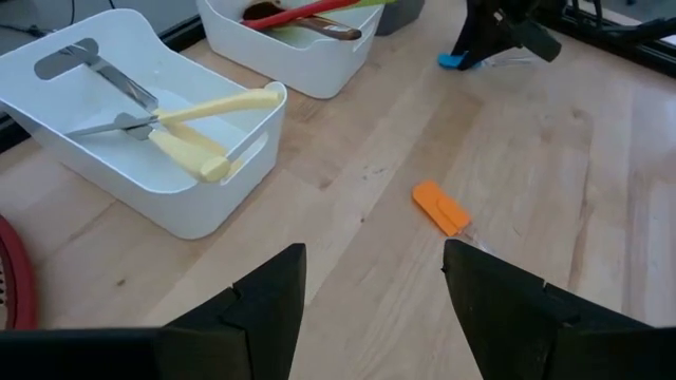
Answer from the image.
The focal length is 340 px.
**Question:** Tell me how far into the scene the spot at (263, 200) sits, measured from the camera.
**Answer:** approximately 309 millimeters

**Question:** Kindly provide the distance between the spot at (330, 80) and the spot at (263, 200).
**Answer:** approximately 158 millimeters

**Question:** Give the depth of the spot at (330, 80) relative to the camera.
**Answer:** approximately 377 millimeters

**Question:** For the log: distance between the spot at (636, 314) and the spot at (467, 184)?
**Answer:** approximately 182 millimeters

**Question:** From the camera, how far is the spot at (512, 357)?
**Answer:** approximately 71 millimeters

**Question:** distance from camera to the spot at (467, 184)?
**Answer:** approximately 356 millimeters

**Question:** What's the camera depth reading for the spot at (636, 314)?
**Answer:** approximately 297 millimeters

